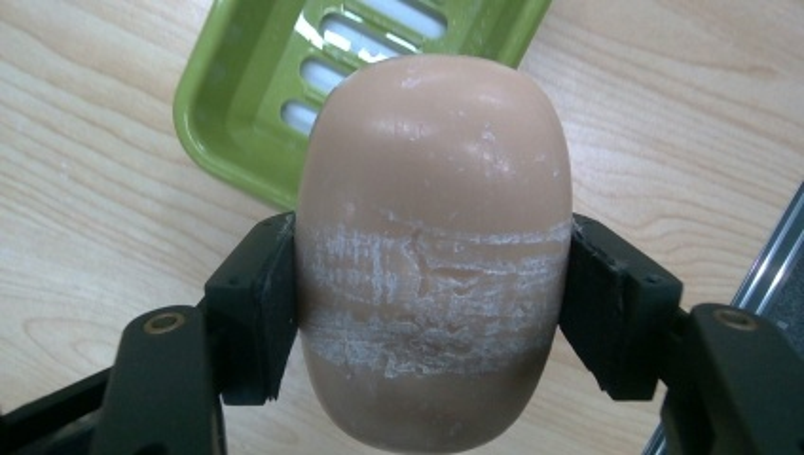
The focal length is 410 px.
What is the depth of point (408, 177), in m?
0.064
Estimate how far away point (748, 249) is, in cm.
17.5
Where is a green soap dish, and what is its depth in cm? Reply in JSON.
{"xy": [277, 52], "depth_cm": 14.7}
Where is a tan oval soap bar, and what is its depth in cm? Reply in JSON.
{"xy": [433, 217], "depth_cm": 6.4}
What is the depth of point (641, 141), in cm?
16.8
